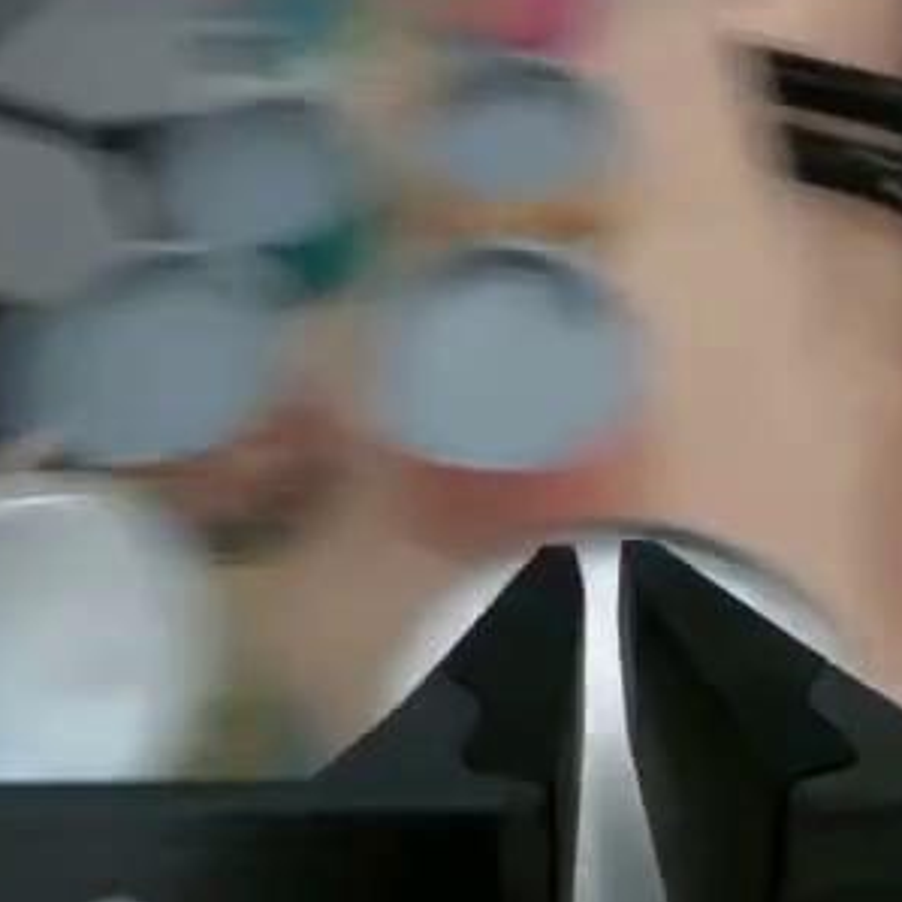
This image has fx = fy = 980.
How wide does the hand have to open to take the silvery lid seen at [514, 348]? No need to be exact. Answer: 6 cm.
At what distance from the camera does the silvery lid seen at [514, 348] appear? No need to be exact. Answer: 23 cm.
